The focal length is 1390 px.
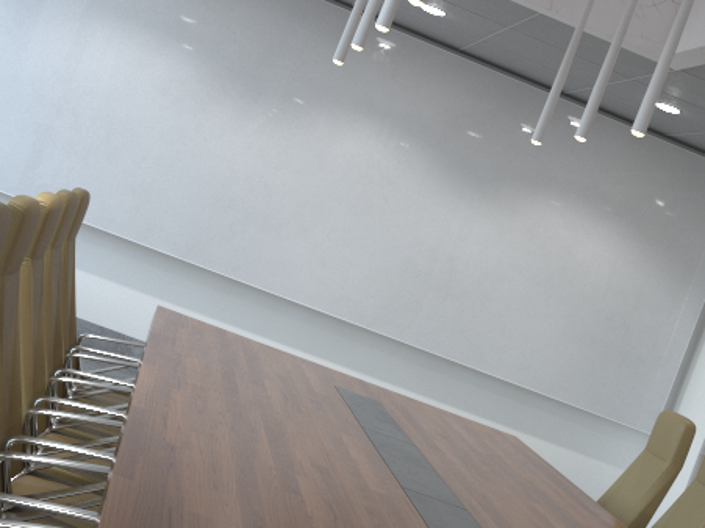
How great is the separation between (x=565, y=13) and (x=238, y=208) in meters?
3.84

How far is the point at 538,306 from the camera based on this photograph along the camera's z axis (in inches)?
474

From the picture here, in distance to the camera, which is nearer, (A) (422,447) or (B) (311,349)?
(A) (422,447)

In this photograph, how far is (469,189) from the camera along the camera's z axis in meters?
11.9

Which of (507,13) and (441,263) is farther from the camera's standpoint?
(441,263)

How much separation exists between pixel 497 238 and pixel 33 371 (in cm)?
675

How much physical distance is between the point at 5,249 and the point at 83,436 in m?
1.73

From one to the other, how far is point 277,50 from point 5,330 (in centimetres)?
720

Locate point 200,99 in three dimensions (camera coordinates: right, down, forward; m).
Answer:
(-1.26, -1.38, 11.59)

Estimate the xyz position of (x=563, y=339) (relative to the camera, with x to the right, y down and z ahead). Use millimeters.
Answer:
(1849, 663, 12083)

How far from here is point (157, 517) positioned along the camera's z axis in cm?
332

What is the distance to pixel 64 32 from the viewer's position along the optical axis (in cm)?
1143

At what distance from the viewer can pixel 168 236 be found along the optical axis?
11639 mm

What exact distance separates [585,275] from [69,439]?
6978mm

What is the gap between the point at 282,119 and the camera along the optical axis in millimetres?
11680

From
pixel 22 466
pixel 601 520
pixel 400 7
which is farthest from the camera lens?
pixel 400 7

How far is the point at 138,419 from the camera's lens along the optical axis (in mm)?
4445

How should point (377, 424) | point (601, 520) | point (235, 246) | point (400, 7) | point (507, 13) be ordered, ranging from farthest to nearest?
1. point (235, 246)
2. point (400, 7)
3. point (507, 13)
4. point (377, 424)
5. point (601, 520)

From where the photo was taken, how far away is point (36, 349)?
581cm

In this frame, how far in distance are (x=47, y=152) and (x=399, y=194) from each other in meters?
2.94

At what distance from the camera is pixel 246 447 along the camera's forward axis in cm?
467

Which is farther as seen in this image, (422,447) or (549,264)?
(549,264)

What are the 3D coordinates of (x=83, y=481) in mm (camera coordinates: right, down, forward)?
(-1032, 838, 5401)
